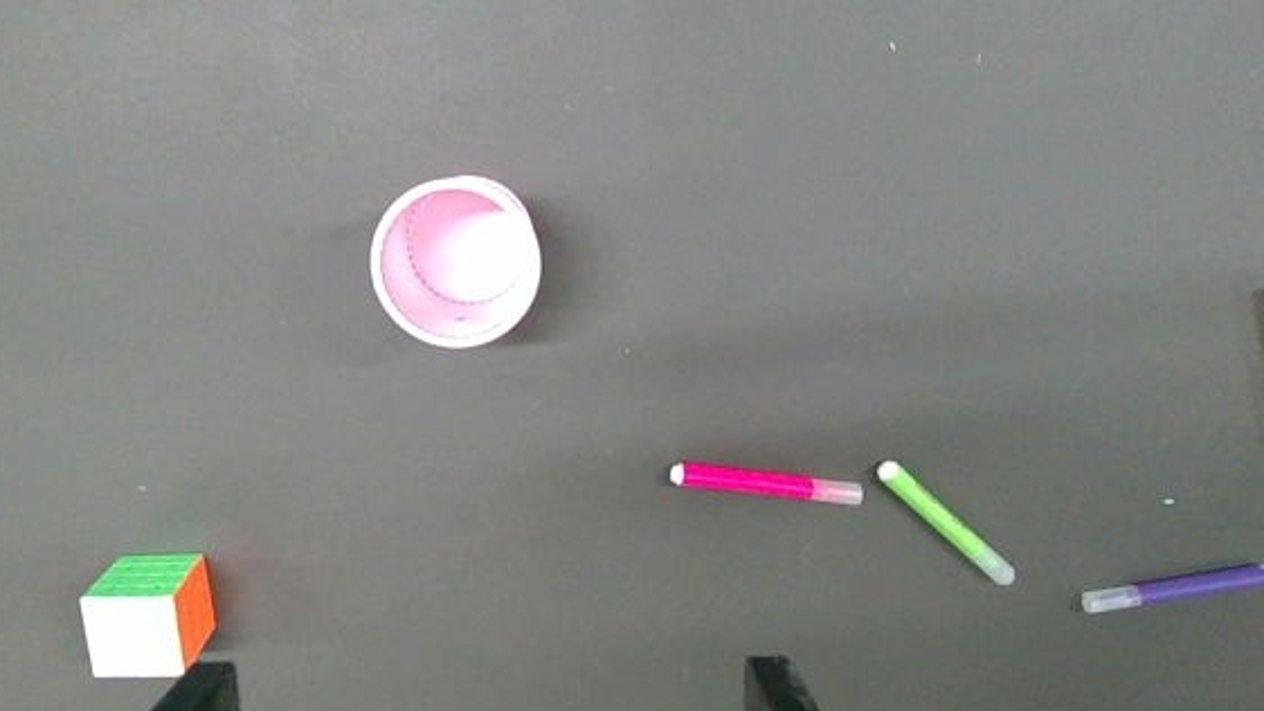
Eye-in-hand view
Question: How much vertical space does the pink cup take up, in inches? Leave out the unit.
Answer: 3.6

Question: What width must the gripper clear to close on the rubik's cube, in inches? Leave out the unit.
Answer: 3.2

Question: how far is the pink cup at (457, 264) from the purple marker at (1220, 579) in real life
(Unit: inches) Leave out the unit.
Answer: 23.1

